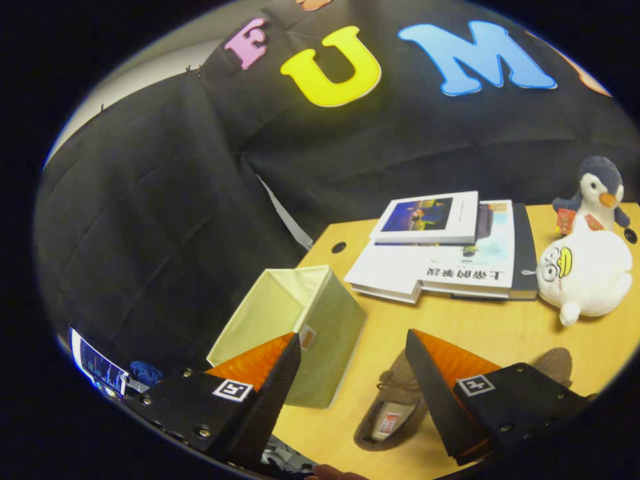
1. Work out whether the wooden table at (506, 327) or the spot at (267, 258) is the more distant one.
the spot at (267, 258)
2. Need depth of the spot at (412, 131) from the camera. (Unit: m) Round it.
about 0.50 m
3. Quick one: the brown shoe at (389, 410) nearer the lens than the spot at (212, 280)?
yes
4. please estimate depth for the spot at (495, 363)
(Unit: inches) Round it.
about 7 in
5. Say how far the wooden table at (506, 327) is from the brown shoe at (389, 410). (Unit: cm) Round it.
about 24 cm
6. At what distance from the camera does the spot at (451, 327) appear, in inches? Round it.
about 12 in
